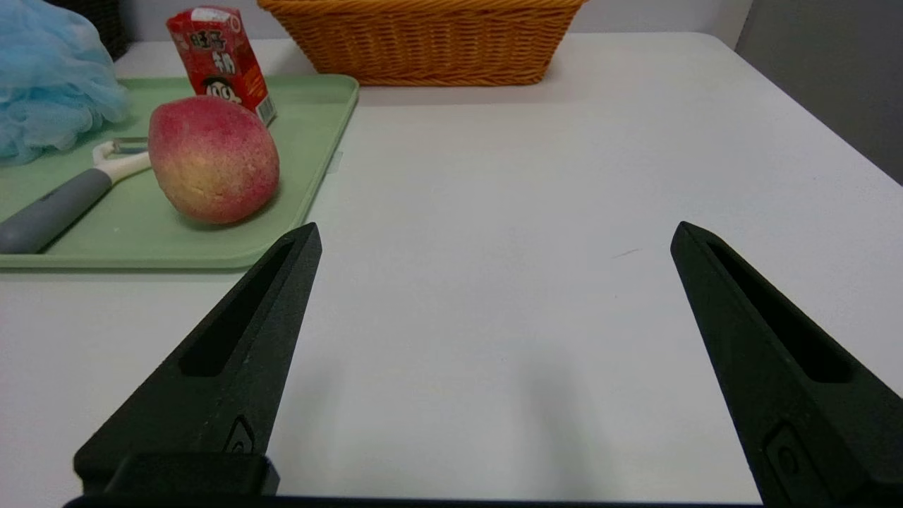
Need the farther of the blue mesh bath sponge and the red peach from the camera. The blue mesh bath sponge.
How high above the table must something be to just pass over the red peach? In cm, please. About 7.2 centimetres.
